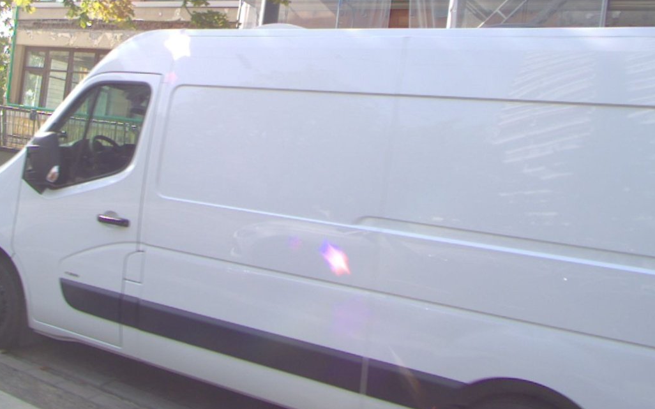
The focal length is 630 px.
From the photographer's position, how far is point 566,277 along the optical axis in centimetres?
308

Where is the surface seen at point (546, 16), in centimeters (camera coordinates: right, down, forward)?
(105, -89, 324)

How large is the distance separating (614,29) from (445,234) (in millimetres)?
1199

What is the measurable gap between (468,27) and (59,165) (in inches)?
110

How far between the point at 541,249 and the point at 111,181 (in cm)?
255

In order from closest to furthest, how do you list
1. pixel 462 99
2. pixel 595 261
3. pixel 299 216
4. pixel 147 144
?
pixel 595 261 → pixel 462 99 → pixel 299 216 → pixel 147 144

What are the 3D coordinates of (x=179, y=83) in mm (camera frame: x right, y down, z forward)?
(-941, -739, 3865)

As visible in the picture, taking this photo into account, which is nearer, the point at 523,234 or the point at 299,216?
the point at 523,234

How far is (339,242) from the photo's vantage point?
3.43 m

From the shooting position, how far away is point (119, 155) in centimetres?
400

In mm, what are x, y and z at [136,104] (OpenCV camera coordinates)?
(-1249, -632, 3969)

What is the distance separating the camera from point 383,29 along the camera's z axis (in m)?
3.47

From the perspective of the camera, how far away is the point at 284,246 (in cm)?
354

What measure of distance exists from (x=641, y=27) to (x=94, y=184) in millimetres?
3186

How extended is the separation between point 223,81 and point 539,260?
1978 mm

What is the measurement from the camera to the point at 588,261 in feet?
10.0

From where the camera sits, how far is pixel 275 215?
11.6 feet

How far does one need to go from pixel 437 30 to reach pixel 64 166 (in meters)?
2.62

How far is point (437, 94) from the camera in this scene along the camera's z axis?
3.33 meters

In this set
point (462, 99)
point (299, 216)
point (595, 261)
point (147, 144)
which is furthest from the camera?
point (147, 144)

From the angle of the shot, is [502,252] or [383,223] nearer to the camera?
[502,252]

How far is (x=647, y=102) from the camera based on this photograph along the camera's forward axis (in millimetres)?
3045
